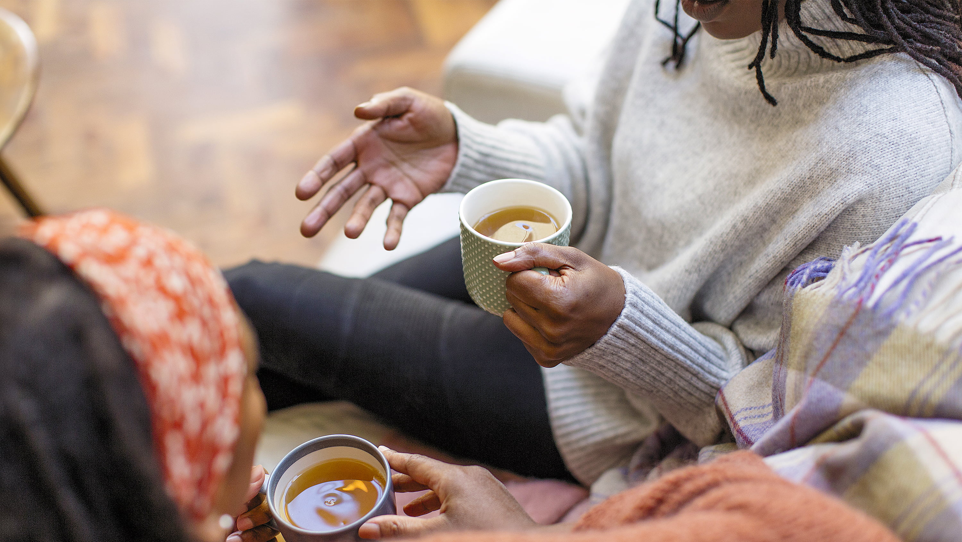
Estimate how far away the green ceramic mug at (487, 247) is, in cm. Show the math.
Endpoints: (501, 179), (501, 316)
Actual size: about 14.4 cm
Size in pixels = 316 - 179 = 137 px
Focal length: about 630 px
Distance = focal length * actual size / size in pixels = 630 * 14.4 / 137 = 66.2 cm
